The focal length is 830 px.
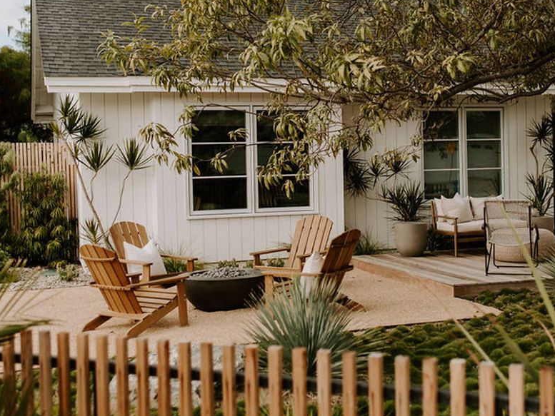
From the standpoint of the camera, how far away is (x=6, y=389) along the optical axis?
9.19 ft

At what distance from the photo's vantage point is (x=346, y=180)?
13.7m

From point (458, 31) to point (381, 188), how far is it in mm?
5636

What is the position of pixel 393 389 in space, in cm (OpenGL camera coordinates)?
(37, -57, -263)

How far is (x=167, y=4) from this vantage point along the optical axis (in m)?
14.9

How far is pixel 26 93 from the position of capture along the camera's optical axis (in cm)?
2782

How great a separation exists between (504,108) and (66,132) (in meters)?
7.44

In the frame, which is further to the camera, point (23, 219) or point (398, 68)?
point (23, 219)

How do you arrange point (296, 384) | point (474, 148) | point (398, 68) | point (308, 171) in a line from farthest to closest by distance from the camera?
point (474, 148)
point (308, 171)
point (398, 68)
point (296, 384)

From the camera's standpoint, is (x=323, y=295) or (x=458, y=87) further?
(x=458, y=87)

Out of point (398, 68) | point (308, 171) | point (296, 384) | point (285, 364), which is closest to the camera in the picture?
point (296, 384)

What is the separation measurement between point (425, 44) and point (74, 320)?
15.1 ft

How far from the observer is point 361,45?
7324 mm

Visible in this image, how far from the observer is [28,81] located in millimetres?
29052

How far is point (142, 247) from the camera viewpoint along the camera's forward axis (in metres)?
10.4

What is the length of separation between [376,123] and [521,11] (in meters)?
1.88

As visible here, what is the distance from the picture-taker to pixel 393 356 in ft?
21.7

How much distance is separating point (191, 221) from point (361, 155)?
3.15m

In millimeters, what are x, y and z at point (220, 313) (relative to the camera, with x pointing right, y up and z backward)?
(-596, -1108, -8832)

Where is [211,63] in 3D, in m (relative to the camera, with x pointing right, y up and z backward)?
(-0.70, 1.53, -8.77)

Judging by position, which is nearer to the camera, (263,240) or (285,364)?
(285,364)

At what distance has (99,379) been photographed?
3111 millimetres

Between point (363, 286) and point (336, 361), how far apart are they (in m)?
4.74
